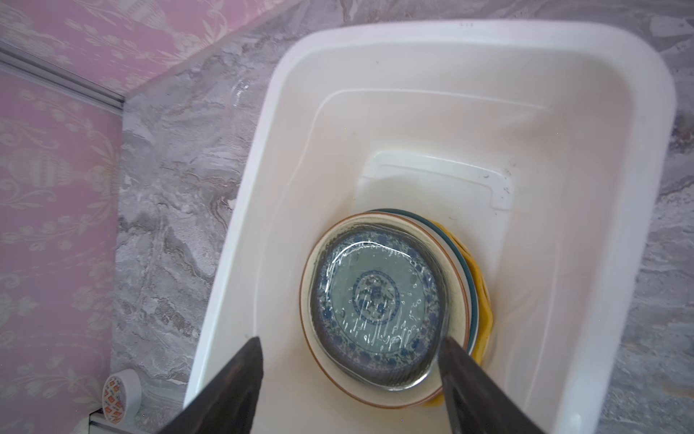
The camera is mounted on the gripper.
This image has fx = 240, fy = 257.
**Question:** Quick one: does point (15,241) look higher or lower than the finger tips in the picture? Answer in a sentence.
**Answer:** Point (15,241) is higher in the picture.

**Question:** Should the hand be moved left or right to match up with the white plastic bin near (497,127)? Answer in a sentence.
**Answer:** Horizontally, the white plastic bin near (497,127) is offset from the gripper to the right.

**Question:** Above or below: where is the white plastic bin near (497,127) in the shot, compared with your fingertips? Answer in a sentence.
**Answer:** In the shot, the white plastic bin near (497,127) is above the fingertips.

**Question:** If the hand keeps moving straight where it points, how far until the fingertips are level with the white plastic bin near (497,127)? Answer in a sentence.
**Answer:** Along where the gripper points, the separation between its tips and the white plastic bin near (497,127) is 15.0 centimeters.

